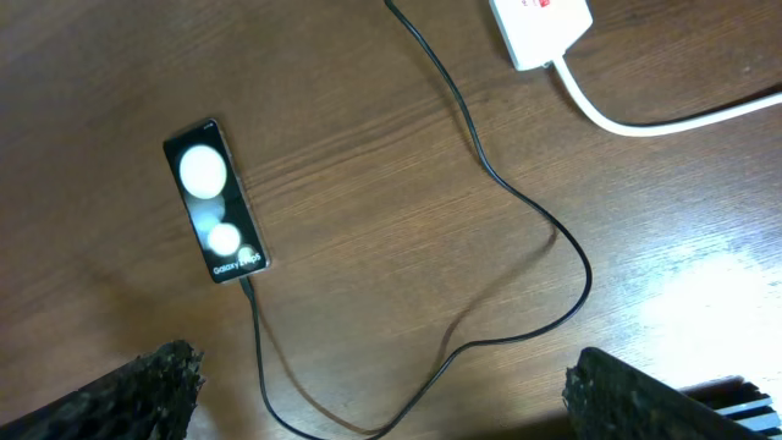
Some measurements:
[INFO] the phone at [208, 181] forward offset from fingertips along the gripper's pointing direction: 326 mm.
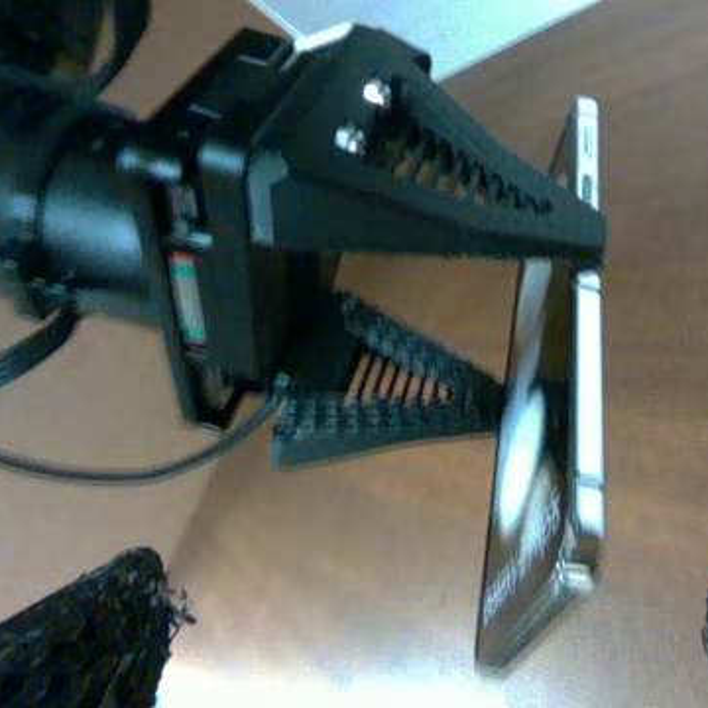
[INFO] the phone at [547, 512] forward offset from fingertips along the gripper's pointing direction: 26 mm.
